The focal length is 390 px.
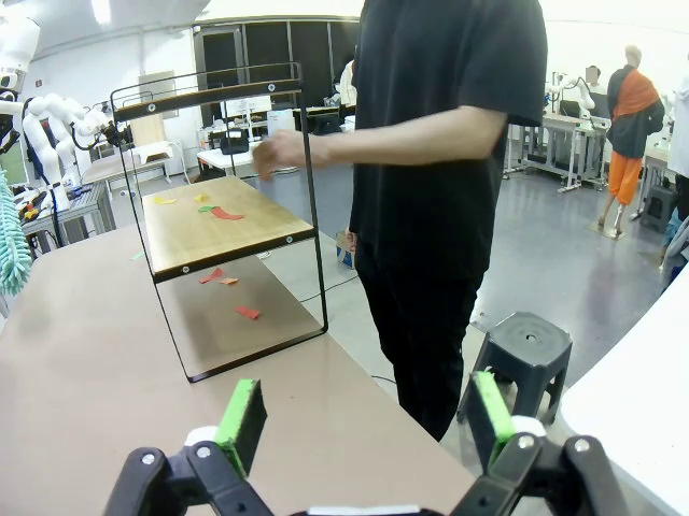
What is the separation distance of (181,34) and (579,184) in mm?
6249

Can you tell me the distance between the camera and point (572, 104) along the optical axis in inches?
158.17

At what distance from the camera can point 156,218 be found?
57.6 cm

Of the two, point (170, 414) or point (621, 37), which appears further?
point (621, 37)

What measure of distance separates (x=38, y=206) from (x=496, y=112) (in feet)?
8.209

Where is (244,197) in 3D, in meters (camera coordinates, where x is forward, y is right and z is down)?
(0.631, -0.169, -0.120)

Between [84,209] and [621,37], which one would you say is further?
[621,37]

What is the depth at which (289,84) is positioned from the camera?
1.323 feet

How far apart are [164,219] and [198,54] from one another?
626.7 cm

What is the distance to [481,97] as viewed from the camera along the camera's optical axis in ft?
1.615

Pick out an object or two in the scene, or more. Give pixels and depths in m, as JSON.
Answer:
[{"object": "top rail", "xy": [221, 92], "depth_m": 0.365}]

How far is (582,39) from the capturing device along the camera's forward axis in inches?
166.89

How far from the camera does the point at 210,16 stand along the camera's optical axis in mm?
4840

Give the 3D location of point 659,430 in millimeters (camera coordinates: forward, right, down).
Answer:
(319, 374, 193)

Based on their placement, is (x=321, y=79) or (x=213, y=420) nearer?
(x=213, y=420)

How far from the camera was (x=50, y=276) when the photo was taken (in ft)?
2.585

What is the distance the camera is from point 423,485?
1.070 ft

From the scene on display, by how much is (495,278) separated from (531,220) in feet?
3.749
